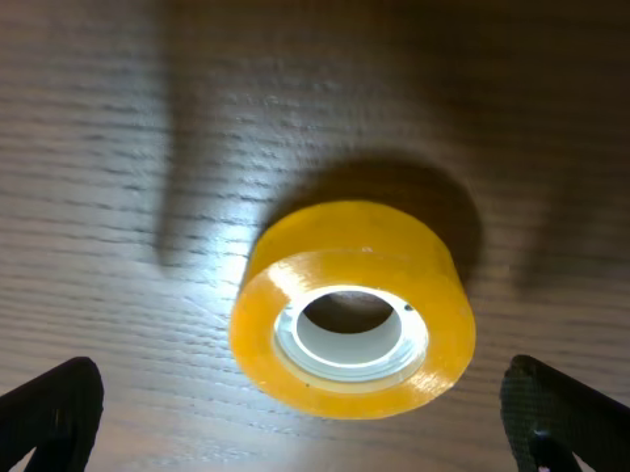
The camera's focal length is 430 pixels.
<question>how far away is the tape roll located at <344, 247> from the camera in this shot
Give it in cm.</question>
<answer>8.5 cm</answer>
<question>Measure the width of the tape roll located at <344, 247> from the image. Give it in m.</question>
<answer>0.050 m</answer>
